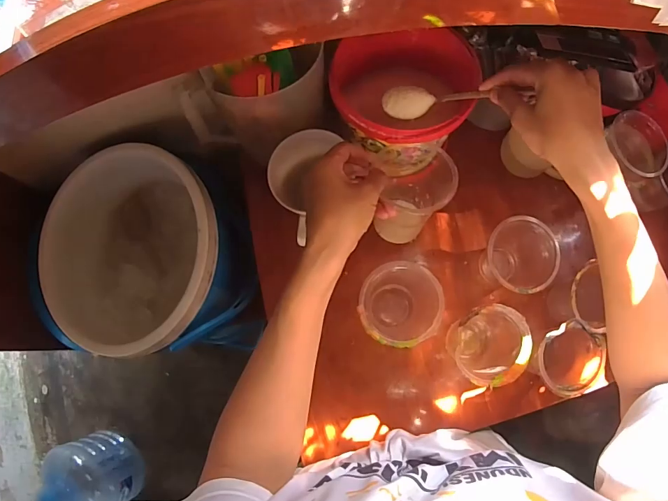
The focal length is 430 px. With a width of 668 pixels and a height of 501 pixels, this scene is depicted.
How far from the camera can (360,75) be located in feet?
1.566

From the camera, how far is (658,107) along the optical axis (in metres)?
0.465

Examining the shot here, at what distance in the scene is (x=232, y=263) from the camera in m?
0.681

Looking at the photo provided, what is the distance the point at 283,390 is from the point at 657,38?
0.692 metres

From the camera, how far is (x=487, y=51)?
0.416 meters

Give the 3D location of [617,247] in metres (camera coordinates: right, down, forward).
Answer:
(0.210, -0.003, 0.271)

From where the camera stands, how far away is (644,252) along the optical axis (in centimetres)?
26.9

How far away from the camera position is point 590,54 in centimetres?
36.6

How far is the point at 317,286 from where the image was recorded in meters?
0.349

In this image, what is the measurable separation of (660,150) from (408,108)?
35.4 cm

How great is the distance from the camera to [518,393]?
0.525m

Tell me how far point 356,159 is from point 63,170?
489mm

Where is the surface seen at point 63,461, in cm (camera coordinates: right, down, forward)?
(-88.2, 63.3, 103.3)

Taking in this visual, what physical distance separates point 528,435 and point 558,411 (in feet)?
0.357

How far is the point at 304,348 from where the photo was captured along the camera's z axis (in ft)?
1.147

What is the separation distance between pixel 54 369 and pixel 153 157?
1313 mm

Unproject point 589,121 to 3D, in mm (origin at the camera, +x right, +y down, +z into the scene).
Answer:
(187, -99, 270)

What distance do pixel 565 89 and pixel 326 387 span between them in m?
0.437
